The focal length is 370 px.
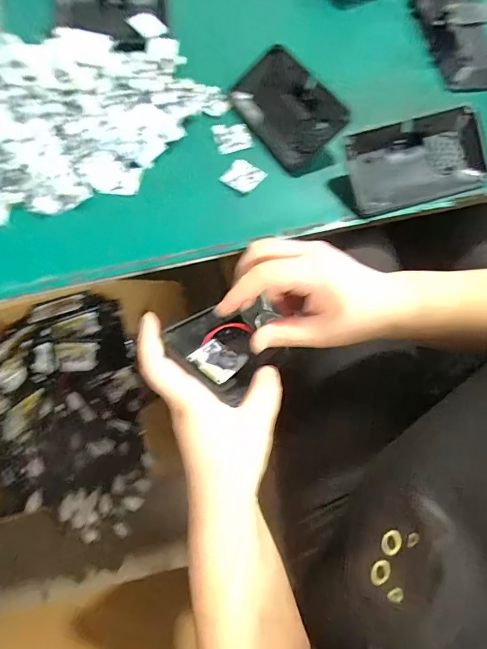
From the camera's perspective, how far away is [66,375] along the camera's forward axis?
2.633 feet

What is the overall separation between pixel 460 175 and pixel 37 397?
0.847 meters

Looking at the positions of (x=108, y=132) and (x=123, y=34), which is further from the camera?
(x=123, y=34)

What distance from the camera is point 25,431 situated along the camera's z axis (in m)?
0.761

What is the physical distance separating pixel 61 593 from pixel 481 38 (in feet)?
4.419

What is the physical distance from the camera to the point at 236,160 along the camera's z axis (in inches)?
16.88

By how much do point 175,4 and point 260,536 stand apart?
3.472 ft

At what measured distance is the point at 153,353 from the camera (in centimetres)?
27.5

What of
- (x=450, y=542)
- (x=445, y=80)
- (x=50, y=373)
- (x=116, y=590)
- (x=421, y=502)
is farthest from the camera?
(x=50, y=373)

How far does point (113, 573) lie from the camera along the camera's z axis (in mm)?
920

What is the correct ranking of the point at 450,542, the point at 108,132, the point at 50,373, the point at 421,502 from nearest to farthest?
the point at 450,542, the point at 421,502, the point at 108,132, the point at 50,373

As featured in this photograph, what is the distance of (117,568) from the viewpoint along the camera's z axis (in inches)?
36.44

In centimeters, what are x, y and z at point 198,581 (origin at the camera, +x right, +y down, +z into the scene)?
(-2.9, 16.7, 24.2)

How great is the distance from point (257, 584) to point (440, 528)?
11.8 cm

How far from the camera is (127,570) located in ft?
3.017

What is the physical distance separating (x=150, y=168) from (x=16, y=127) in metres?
0.137

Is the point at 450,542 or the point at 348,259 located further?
the point at 348,259

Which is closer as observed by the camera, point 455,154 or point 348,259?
point 348,259

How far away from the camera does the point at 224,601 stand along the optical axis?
0.776ft

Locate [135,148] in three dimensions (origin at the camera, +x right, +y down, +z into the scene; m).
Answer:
(-0.120, -0.195, 0.414)

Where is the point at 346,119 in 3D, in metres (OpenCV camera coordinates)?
(0.113, -0.225, 0.410)

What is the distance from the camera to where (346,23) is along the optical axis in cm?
54.7

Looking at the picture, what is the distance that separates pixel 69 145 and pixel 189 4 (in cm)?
67.5
